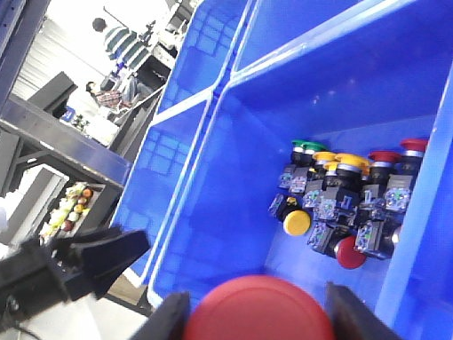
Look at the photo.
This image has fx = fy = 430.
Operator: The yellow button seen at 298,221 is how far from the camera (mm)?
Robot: approximately 572 millimeters
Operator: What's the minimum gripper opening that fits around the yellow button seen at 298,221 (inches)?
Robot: approximately 1.4 inches
